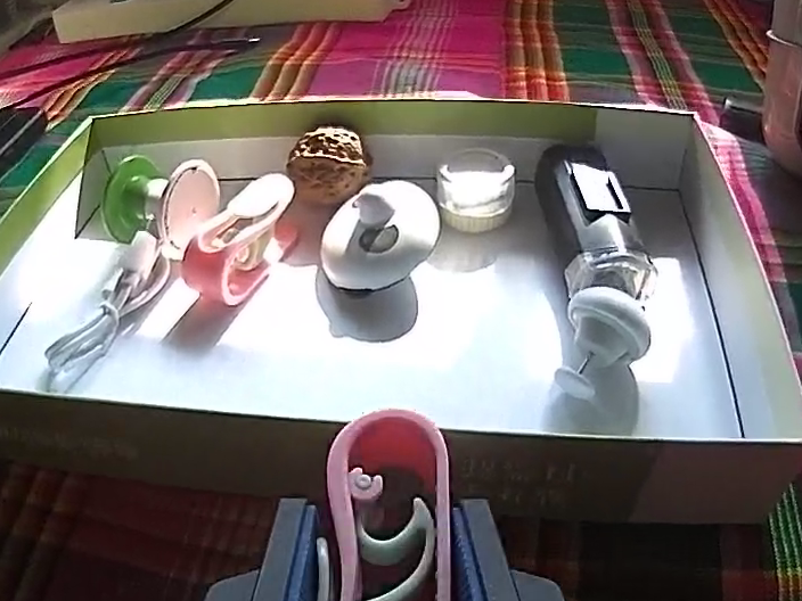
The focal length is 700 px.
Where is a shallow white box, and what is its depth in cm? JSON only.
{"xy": [155, 416], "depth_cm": 15.4}
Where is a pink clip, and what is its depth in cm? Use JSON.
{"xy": [244, 241], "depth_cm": 21.7}
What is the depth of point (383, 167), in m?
0.263
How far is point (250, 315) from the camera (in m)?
0.221
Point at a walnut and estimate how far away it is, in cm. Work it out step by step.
Pixel: (326, 164)
Edges: (294, 182), (362, 148)
Size in pixels = √((362 − 294)² + (182 − 148)²) = 76 px
Actual size ≈ 2.7 cm
Distance = focal length × actual size ÷ size in pixels = 700 × 2.7 ÷ 76 = 24.9 cm
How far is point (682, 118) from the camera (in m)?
0.226
